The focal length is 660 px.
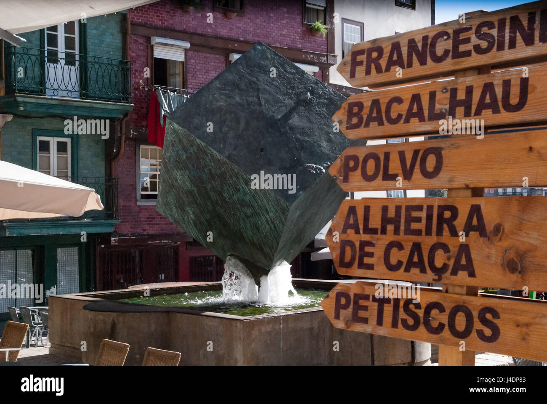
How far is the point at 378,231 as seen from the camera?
339cm

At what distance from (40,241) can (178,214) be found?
9342 mm

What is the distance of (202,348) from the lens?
6637 mm

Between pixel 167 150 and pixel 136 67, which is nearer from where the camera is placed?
pixel 167 150

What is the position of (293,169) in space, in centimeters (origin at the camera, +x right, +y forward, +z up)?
(21, 720, 35)

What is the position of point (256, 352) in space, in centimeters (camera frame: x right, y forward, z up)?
(-16, 628, -142)

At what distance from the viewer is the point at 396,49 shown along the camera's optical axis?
3426 millimetres

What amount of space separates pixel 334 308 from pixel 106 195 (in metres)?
14.8

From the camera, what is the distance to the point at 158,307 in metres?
7.25

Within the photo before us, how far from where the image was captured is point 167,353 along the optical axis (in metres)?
4.92

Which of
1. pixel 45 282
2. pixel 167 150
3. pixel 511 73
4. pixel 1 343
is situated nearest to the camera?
pixel 511 73

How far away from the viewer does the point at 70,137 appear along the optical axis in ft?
56.6

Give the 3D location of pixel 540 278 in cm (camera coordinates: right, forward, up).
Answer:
(116, 288, -33)

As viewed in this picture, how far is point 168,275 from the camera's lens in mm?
18516

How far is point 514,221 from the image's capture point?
9.80ft

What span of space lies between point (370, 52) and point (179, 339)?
436cm

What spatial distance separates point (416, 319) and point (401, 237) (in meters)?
0.41

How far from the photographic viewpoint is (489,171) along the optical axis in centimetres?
304

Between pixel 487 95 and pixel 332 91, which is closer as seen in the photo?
pixel 487 95

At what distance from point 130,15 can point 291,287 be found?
38.9ft

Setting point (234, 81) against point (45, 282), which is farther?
point (45, 282)

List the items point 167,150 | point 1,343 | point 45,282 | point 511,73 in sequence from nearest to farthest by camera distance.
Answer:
point 511,73, point 1,343, point 167,150, point 45,282

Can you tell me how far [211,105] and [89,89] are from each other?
1080cm
